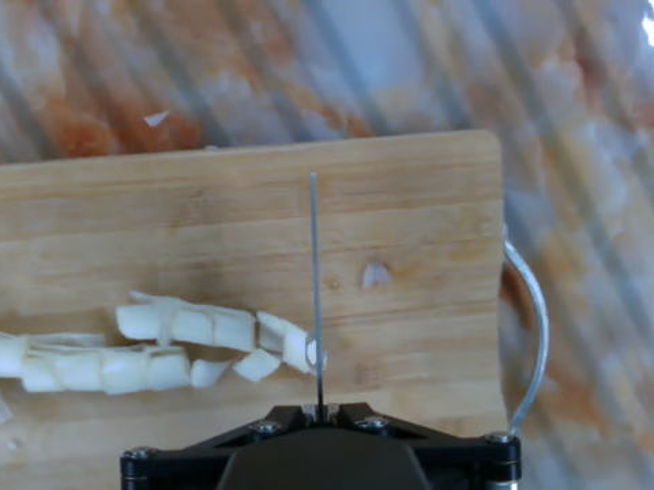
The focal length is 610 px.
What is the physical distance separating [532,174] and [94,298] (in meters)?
0.25

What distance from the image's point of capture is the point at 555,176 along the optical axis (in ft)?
1.17

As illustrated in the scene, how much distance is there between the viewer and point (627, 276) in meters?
0.37

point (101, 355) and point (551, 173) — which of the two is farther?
point (551, 173)

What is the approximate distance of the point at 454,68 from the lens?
0.34 m

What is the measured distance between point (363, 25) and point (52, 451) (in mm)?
286

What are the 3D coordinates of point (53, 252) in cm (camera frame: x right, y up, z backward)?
(-14.2, -0.4, -32.0)

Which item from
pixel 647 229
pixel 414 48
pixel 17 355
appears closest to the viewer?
pixel 17 355

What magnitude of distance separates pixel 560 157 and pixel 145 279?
0.24 meters

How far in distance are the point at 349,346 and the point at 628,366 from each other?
175 millimetres

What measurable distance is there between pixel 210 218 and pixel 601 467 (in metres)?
0.28

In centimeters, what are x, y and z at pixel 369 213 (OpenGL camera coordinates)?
(2.3, 1.7, -33.1)

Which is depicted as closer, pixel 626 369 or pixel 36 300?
pixel 36 300

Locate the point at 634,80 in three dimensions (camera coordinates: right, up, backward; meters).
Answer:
(0.175, 0.093, -0.353)

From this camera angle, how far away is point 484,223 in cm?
33.7

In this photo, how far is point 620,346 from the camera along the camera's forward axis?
1.221ft

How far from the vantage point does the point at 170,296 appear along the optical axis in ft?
1.07

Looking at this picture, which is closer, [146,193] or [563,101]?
[146,193]

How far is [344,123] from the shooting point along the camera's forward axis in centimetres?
34.2

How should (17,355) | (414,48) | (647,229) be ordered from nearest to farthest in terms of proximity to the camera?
1. (17,355)
2. (414,48)
3. (647,229)

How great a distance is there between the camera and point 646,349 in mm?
374

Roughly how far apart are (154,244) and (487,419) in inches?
8.29

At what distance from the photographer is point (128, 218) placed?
32.1cm
